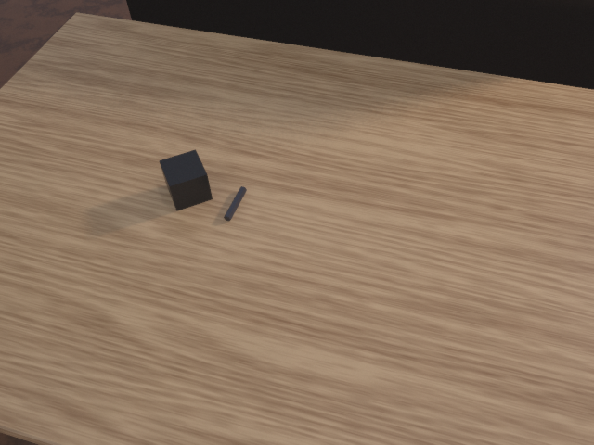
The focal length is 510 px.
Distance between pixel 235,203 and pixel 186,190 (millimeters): 59
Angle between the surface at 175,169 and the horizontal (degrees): 0
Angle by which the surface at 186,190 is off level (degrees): 90
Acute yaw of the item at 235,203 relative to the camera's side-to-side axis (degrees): 71
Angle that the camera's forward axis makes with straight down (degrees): 38
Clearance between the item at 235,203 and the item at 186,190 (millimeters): 26
